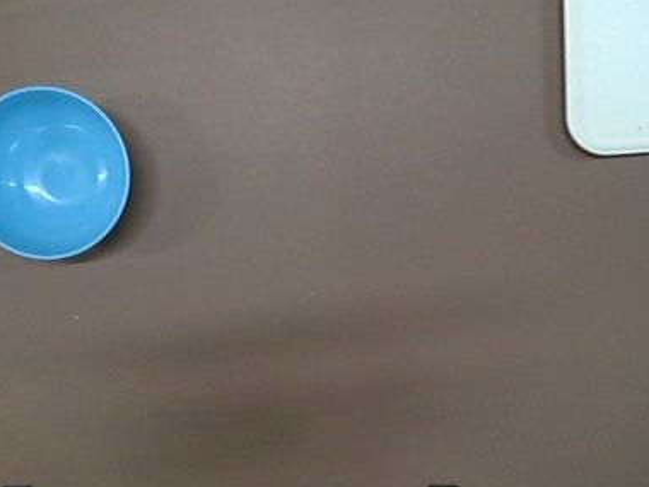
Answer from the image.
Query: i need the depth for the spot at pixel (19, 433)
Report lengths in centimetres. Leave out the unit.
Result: 56.4
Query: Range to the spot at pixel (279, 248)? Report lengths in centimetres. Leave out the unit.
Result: 56.6
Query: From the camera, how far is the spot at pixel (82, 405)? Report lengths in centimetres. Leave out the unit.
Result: 56.6
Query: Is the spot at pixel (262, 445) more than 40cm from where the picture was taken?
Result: Yes
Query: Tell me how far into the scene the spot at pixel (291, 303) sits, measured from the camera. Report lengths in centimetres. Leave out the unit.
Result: 57.0
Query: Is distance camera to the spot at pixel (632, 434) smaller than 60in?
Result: Yes
